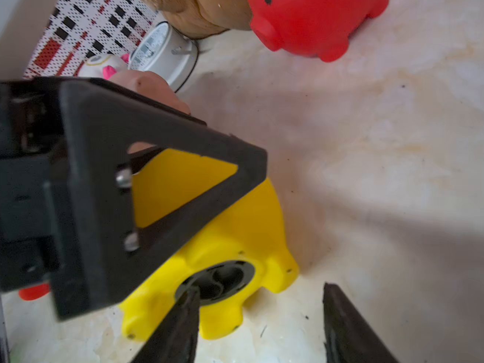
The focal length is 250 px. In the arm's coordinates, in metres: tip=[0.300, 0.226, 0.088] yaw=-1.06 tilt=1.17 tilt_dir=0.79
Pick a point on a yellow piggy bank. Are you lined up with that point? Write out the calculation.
Yellow piggy bank: pixel (242, 224)
Going straight down, the gripper lands at: (329, 326)
Gap right in the image ≈ -0.014 m
Gap up in the image ≈ 0.038 m
Image right, in the arm's axes = (cos(yaw), sin(yaw)) = (cos(-1.06), sin(-1.06)) = (0.489, -0.872)
Image up, in the arm's axes = (-sin(yaw), cos(yaw)) = (0.872, 0.489)
Move = gap right * image right + gap up * image up = -0.014 * (0.489, -0.872) + 0.038 * (0.872, 0.489) = (0.026, 0.031) m
Target = tip + move = (0.300, 0.226) + (0.026, 0.031) = (0.326, 0.257) m
Distance to move = sqrt(0.026^2 + 0.031^2) = 0.040 m
Lined up (within 0.02 m)? 0.040 >= 0.02, so no
